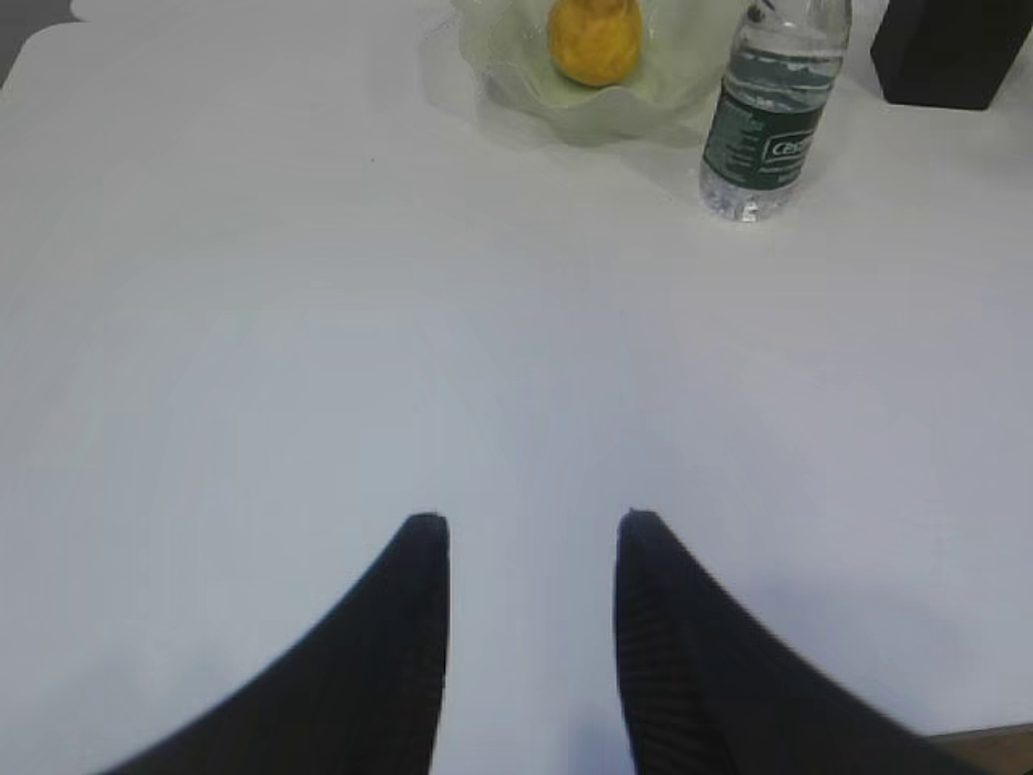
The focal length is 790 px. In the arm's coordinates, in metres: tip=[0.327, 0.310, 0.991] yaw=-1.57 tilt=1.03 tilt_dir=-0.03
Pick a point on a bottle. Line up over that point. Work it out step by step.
Bottle: at (791, 41)
Where the gripper would land: below the picture
Gap right in the picture ~ 0.140 m
Gap up in the picture ~ 0.334 m
Picture right, in the arm's axes = (cos(yaw), sin(yaw)) = (cos(-1.57), sin(-1.57)) = (0.001, -1.000)
Picture up, in the arm's axes = (-sin(yaw), cos(yaw)) = (1.000, 0.001)
Move = gap right * picture right + gap up * picture up = 0.140 * (0.001, -1.000) + 0.334 * (1.000, 0.001) = (0.334, -0.140) m
Goal = tip + move = (0.327, 0.310) + (0.334, -0.140) = (0.661, 0.170) m
Distance to move = sqrt(0.334**2 + (-0.140)**2) = 0.362 m
Lined up already (within 0.02 m)? 0.362 >= 0.02, so no
